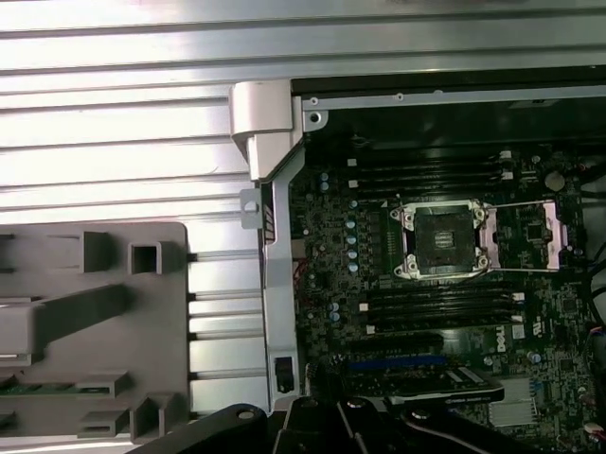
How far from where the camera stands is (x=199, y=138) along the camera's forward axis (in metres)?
0.38

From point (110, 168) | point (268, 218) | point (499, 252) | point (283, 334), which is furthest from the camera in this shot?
point (110, 168)

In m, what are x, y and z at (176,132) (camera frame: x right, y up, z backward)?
(-0.128, 0.102, -0.382)

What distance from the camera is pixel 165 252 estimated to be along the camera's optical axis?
344 mm

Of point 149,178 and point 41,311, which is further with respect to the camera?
point 149,178

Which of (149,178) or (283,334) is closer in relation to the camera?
(283,334)

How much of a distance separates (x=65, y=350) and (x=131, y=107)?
25.3 cm

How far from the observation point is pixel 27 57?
38.2 cm

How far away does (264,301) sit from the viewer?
0.693 ft

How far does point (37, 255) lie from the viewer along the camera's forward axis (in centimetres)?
37.0

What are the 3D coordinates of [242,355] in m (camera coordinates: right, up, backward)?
(-0.059, -0.124, -0.377)

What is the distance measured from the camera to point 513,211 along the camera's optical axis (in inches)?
14.52

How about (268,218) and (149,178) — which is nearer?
(268,218)

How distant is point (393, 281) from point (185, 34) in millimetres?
328

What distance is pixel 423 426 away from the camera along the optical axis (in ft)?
0.34

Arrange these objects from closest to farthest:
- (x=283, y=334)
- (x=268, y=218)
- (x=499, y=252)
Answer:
(x=283, y=334) < (x=268, y=218) < (x=499, y=252)

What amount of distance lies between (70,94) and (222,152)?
16.8 centimetres

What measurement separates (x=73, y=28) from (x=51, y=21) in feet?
0.07

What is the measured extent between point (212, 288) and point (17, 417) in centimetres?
22.7

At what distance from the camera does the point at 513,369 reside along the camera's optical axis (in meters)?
0.36

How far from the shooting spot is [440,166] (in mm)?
365

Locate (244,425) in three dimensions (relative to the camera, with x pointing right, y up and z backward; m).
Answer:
(-0.016, -0.053, -0.102)

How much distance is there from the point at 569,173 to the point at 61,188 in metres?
0.51
